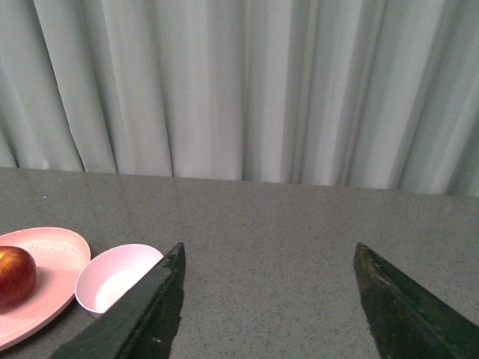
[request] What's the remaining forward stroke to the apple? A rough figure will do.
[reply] Roughly 21 centimetres.
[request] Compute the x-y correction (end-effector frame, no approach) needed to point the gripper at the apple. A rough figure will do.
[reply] 30 centimetres to the left, 22 centimetres down.
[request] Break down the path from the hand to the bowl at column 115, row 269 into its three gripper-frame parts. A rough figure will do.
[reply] 19 centimetres to the left, 27 centimetres down, 24 centimetres forward.
